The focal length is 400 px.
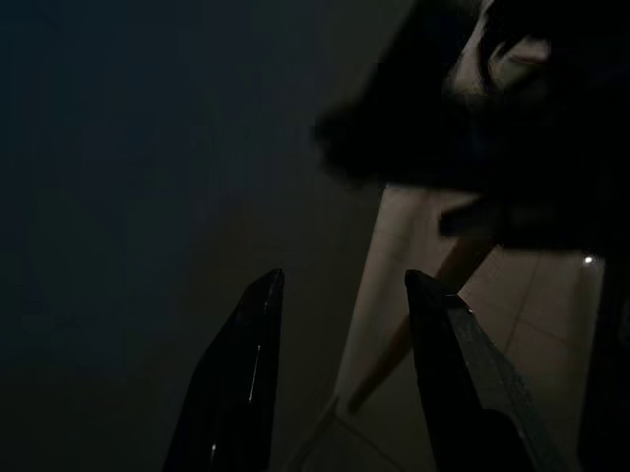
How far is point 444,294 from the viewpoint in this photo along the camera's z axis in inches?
3.63

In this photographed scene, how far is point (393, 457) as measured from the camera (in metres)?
0.89

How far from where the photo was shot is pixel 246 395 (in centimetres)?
6.9

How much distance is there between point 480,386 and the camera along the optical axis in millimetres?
66

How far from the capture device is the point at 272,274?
0.10m

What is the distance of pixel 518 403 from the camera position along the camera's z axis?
0.07 metres

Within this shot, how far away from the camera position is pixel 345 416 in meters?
0.93
